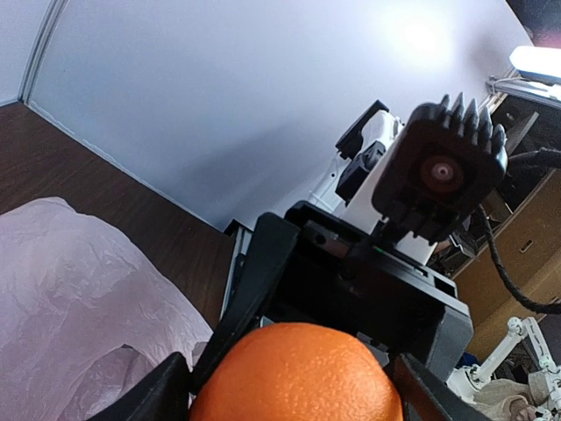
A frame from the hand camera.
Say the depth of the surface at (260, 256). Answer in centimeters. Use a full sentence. The surface at (260, 256) is at a depth of 11.8 cm.
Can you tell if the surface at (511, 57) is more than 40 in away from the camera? no
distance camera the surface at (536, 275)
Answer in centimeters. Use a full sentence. From where the picture was taken, the surface at (536, 275) is about 180.6 cm away.
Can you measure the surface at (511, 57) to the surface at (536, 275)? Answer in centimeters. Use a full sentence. The real-world distance between the surface at (511, 57) and the surface at (536, 275) is approximately 222.0 cm.
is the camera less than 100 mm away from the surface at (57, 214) no
